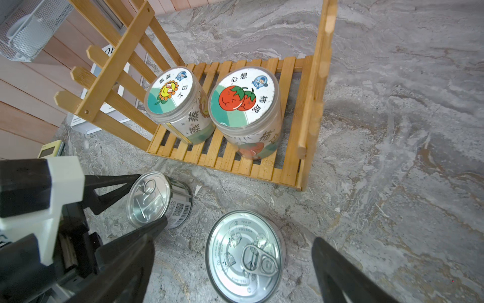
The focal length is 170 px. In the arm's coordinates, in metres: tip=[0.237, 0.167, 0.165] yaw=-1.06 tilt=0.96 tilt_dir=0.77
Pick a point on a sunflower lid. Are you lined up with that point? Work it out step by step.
Sunflower lid: at (169, 92)
Going straight down, the gripper lands at: (260, 242)
Gap right in the image ≈ -0.110 m
Gap up in the image ≈ 0.174 m
Image right, in the arm's axes = (cos(yaw), sin(yaw)) = (cos(-1.06), sin(-1.06)) = (0.489, -0.872)
Image up, in the arm's axes = (-sin(yaw), cos(yaw)) = (0.872, 0.489)
Move = gap right × image right + gap up × image up = -0.110 × (0.489, -0.872) + 0.174 × (0.872, 0.489) = (0.098, 0.181) m
Goal = tip + move = (0.237, 0.167) + (0.098, 0.181) = (0.335, 0.348) m
Length of the move = √(0.098² + 0.181²) = 0.206 m
Lined up (within 0.02 m)? 0.206 ≥ 0.02, so no
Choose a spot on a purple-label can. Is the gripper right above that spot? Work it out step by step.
Purple-label can: at (245, 257)
Going straight down, the gripper lands at: (260, 242)
Gap right in the image ≈ -0.015 m
Gap up in the image ≈ -0.012 m
Image right, in the arm's axes = (cos(yaw), sin(yaw)) = (cos(-1.06), sin(-1.06)) = (0.489, -0.872)
Image up, in the arm's axes = (-sin(yaw), cos(yaw)) = (0.872, 0.489)
Move = gap right × image right + gap up × image up = -0.015 × (0.489, -0.872) + (-0.012) × (0.872, 0.489) = (-0.018, 0.007) m
Goal = tip + move = (0.237, 0.167) + (-0.018, 0.007) = (0.219, 0.174) m
Length of the move = √((-0.018)² + 0.007²) = 0.019 m
Lined up (within 0.02 m)? 0.019 < 0.02, so yes
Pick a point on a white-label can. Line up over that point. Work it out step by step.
White-label can: at (147, 199)
Going straight down, the gripper lands at: (260, 242)
Gap right in the image ≈ -0.167 m
Gap up in the image ≈ 0.049 m
Image right, in the arm's axes = (cos(yaw), sin(yaw)) = (cos(-1.06), sin(-1.06)) = (0.489, -0.872)
Image up, in the arm's axes = (-sin(yaw), cos(yaw)) = (0.872, 0.489)
Move = gap right × image right + gap up × image up = -0.167 × (0.489, -0.872) + 0.049 × (0.872, 0.489) = (-0.039, 0.170) m
Goal = tip + move = (0.237, 0.167) + (-0.039, 0.170) = (0.198, 0.337) m
Length of the move = √((-0.039)² + 0.170²) = 0.174 m
Lined up before the move (within 0.02 m)? 0.174 ≥ 0.02, so no
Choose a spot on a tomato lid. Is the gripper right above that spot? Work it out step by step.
Tomato lid: at (245, 99)
Going straight down, the gripper lands at: (260, 242)
Gap right in the image ≈ -0.001 m
Gap up in the image ≈ 0.133 m
Image right, in the arm's axes = (cos(yaw), sin(yaw)) = (cos(-1.06), sin(-1.06)) = (0.489, -0.872)
Image up, in the arm's axes = (-sin(yaw), cos(yaw)) = (0.872, 0.489)
Move = gap right × image right + gap up × image up = -0.001 × (0.489, -0.872) + 0.133 × (0.872, 0.489) = (0.115, 0.066) m
Goal = tip + move = (0.237, 0.167) + (0.115, 0.066) = (0.352, 0.233) m
Length of the move = √(0.115² + 0.066²) = 0.133 m
Lined up (within 0.02 m)? 0.133 ≥ 0.02, so no
